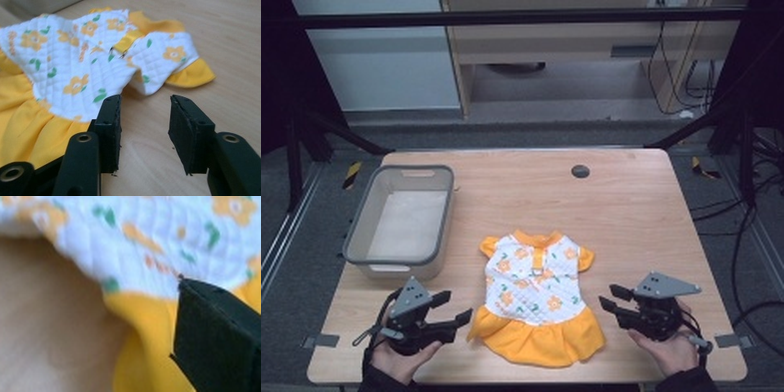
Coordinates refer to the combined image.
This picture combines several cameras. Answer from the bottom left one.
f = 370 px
The point at <78, 222> closer than 350mm to the lens?
A) No
B) Yes
B

the point at <88, 298> or the point at <162, 282> nearer to camera
A) the point at <162, 282>
B) the point at <88, 298>
A

Where along the depth axis is the point at <227, 241>, counting from the camera?
A) 954mm
B) 471mm
C) 233mm
C

I need the depth offset of the point at <26, 274> relative to the point at <120, 389>, please.
A) 40mm
B) 19mm
A

From this vantage point, how far off is the point at <86, 327>?
A) 418mm
B) 204mm
B

